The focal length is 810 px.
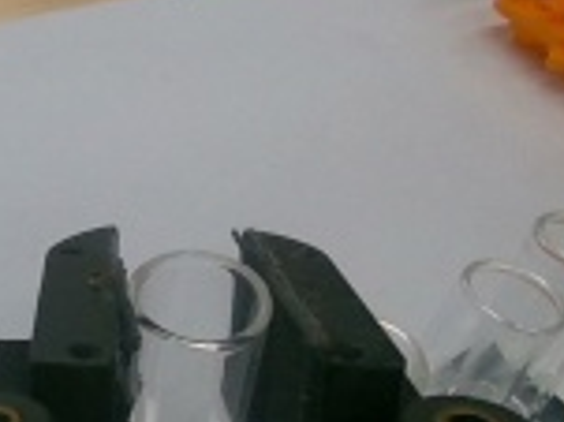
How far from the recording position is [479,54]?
0.43m

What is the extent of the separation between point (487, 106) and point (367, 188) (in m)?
0.09

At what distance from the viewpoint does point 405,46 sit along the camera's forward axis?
422mm

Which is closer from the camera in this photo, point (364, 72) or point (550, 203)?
point (550, 203)

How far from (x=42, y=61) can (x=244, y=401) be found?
293mm

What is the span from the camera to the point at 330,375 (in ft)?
0.27

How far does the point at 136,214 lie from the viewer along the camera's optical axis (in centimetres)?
28.8

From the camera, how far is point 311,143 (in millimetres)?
343

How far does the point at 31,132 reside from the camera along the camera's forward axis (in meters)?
0.31

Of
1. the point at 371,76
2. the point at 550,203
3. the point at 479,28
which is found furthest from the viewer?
the point at 479,28

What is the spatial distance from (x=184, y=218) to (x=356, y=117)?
0.11 meters

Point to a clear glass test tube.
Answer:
(184, 382)

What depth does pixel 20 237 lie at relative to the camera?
0.27m

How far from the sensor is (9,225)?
269 mm

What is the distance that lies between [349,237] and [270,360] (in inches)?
8.38

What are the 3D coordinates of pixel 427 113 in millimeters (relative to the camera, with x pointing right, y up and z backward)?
(60, 41, -378)

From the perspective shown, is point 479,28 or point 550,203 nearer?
point 550,203

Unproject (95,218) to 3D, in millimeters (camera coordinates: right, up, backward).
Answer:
(-66, -2, -282)
